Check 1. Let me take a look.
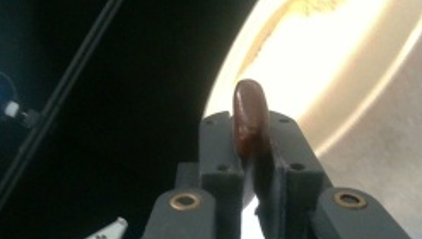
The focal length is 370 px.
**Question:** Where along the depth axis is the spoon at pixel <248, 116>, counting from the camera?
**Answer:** The camera is 9.1 cm from the spoon at pixel <248, 116>.

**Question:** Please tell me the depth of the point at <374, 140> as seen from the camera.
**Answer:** Roughly 17.1 cm.

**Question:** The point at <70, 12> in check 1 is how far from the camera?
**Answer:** Maybe 117.5 cm.

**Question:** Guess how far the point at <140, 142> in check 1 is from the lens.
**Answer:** I'd say 124.0 cm.

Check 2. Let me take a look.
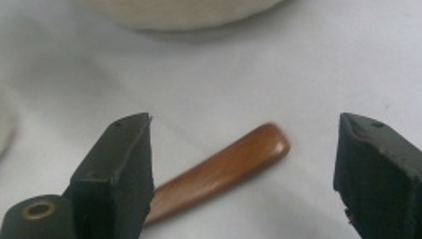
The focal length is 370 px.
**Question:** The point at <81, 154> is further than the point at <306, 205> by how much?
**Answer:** Looks like 2.6 cm.

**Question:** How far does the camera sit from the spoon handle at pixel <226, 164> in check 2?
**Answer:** Approximately 14.4 cm.

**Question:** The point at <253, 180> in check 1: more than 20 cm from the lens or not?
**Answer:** Nope

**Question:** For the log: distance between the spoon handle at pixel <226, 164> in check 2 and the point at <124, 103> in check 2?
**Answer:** About 6.1 cm.

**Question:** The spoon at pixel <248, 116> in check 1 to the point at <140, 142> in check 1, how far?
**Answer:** 117.7 cm or so.

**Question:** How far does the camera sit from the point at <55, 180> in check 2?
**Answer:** Roughly 15.8 cm from the viewpoint.

